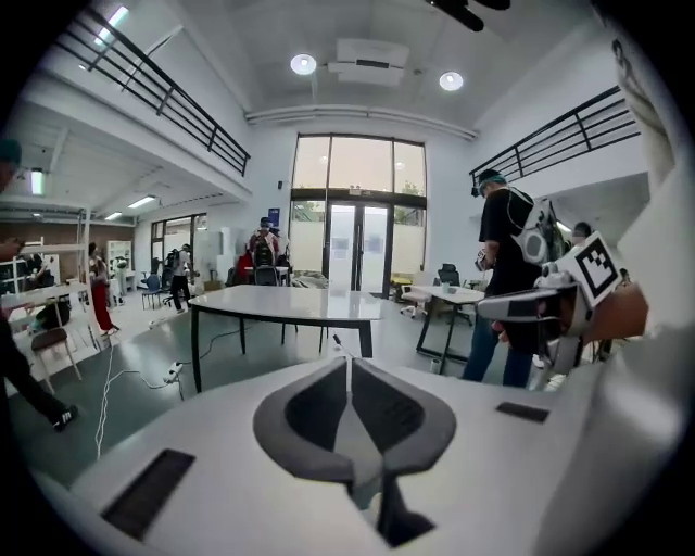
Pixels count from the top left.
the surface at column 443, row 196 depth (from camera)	3.81 meters
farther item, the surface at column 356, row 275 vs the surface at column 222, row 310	the surface at column 356, row 275
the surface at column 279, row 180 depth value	3.61 meters
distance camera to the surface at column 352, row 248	4.23 meters
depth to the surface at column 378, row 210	4.13 meters
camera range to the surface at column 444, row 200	3.83 meters
